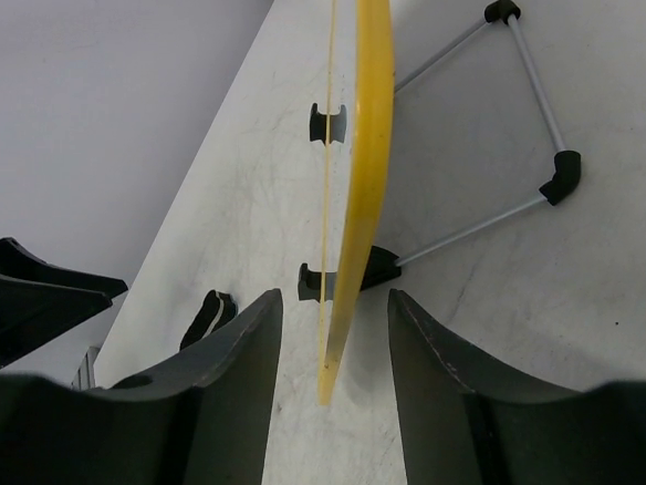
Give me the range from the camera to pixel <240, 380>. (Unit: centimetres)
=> approx. 10.0 centimetres
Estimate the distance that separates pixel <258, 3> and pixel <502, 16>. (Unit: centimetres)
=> approx. 59.0 centimetres
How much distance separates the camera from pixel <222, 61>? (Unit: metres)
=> approx. 0.744 metres
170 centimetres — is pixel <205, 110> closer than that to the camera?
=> yes
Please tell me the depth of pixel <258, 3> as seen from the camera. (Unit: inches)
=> approx. 29.4 inches
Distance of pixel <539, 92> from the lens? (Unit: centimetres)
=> approx. 22.9 centimetres
